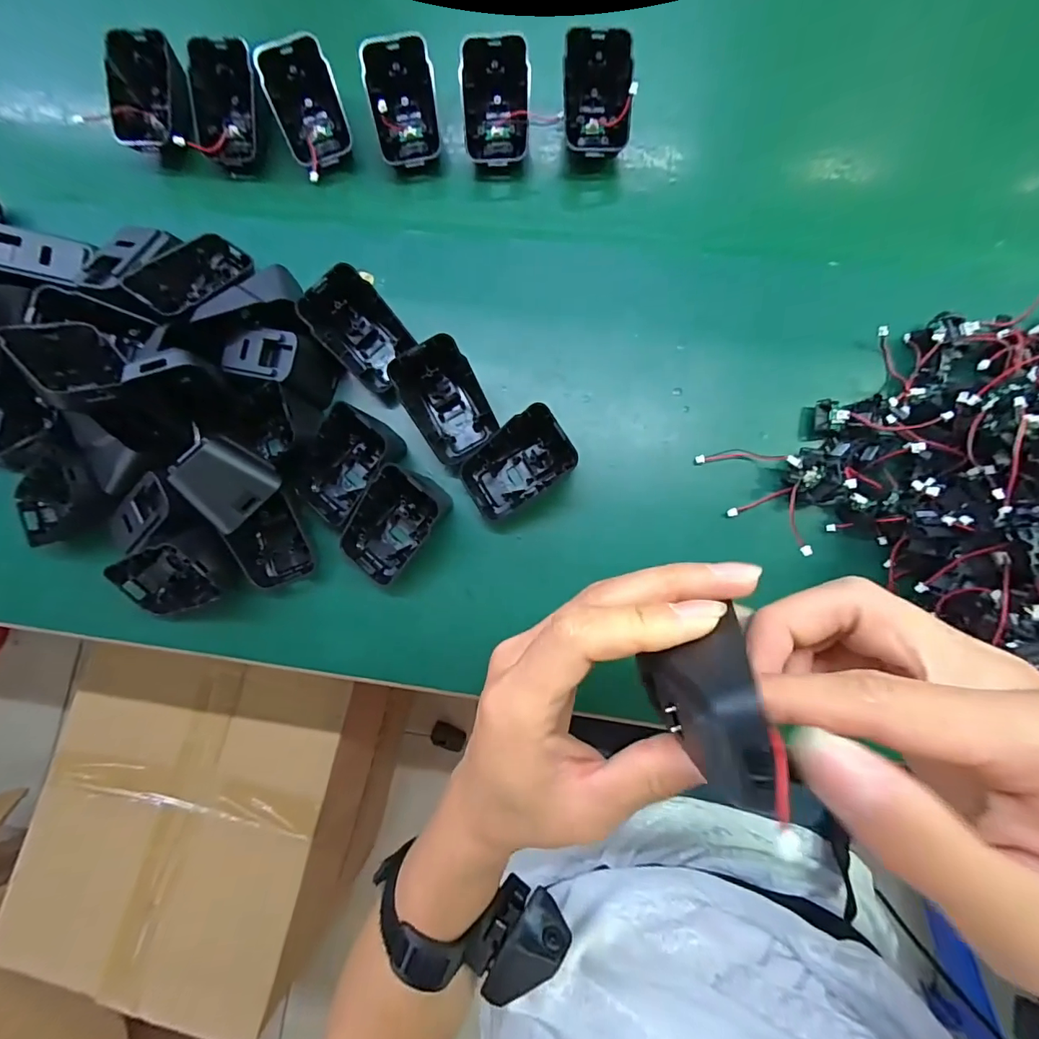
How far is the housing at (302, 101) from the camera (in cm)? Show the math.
Edges: (285, 37), (327, 168)
True size ~ 9.2 cm
Apparent size = sqrt((327 - 285)**2 + (168 - 37)**2) = 138 px
Focal length ~ 480 px
Distance = focal length * true size / apparent size = 480 * 9.2 / 138 = 32.0 cm
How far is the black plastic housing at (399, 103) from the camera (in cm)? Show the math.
Edges: (392, 36), (411, 170)
True size ~ 9.1 cm
Apparent size = sqrt((411 - 392)**2 + (170 - 36)**2) = 135 px
Distance = focal length * true size / apparent size = 480 * 9.1 / 135 = 32.4 cm
